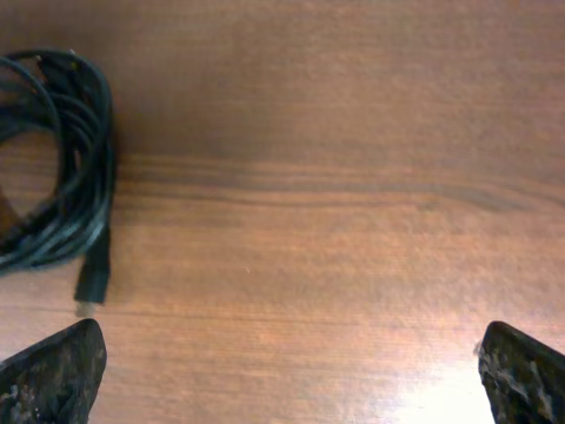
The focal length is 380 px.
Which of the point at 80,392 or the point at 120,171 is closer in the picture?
the point at 80,392

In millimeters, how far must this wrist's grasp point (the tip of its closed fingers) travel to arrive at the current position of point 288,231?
150

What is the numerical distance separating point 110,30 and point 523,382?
1.007 ft

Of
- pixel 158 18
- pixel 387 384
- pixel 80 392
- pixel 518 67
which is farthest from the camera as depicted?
pixel 158 18

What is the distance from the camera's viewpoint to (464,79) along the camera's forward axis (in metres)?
0.251

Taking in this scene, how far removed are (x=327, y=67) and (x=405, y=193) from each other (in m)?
0.100

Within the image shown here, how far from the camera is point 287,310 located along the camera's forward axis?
0.237m

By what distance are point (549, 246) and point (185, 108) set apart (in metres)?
0.250

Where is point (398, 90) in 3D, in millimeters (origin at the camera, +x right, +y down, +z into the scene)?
(77, -81, 252)

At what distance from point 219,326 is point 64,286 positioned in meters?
0.105

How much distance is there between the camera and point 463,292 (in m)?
0.232

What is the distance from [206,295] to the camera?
0.791 ft

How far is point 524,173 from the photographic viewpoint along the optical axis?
240 millimetres

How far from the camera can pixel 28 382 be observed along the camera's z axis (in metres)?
0.070

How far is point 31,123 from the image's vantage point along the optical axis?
258 millimetres

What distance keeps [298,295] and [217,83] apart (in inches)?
5.96

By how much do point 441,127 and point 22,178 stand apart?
0.282 metres

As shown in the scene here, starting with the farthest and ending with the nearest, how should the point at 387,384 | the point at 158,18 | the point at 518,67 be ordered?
the point at 158,18, the point at 518,67, the point at 387,384

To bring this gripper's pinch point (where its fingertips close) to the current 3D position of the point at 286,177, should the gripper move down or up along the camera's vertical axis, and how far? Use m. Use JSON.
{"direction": "up", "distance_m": 0.057}

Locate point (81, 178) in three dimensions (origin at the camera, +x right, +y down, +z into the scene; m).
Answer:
(-0.119, -0.020, 0.227)

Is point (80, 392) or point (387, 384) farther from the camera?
point (387, 384)

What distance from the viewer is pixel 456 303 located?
231 millimetres

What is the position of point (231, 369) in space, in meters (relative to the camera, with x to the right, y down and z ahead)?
(-0.031, 0.096, 0.234)

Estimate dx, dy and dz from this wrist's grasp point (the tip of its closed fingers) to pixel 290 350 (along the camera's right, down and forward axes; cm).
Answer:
(0.3, 5.0, 13.9)

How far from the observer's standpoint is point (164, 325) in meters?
0.240

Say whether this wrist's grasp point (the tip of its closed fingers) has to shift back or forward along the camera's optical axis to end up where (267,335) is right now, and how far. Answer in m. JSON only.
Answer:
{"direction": "forward", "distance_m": 0.141}
